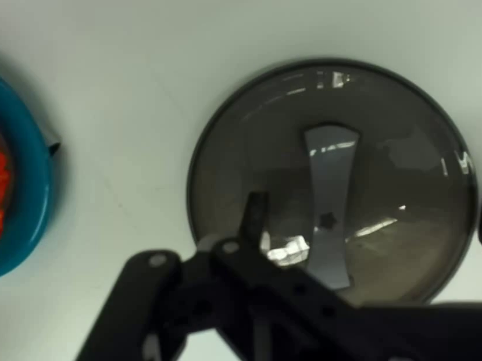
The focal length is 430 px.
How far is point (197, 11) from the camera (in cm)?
16.0
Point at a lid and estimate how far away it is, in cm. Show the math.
Location: (329, 136)
Edge pixels: (210, 122), (472, 229)
Size in the image = √((472 - 210)² + (229 - 122)²) = 283 px
True size ≈ 10.9 cm
Depth = focal length · true size / size in the image = 430 · 10.9 / 283 = 16.6 cm
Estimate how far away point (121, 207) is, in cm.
17.9
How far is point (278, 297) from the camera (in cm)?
9.0
